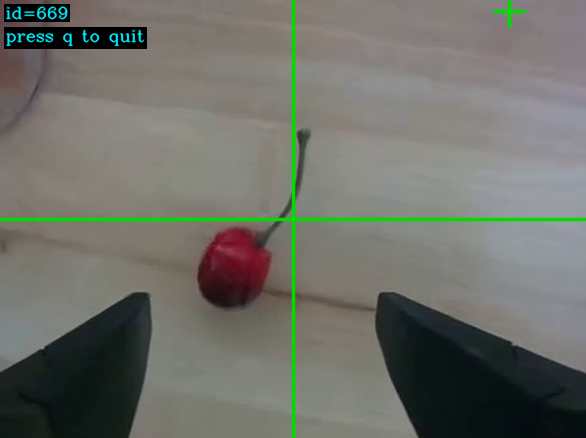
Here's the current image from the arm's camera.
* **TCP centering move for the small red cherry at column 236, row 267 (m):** left: 0.010 / up: 0.007
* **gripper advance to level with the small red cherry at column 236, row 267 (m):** 0.012
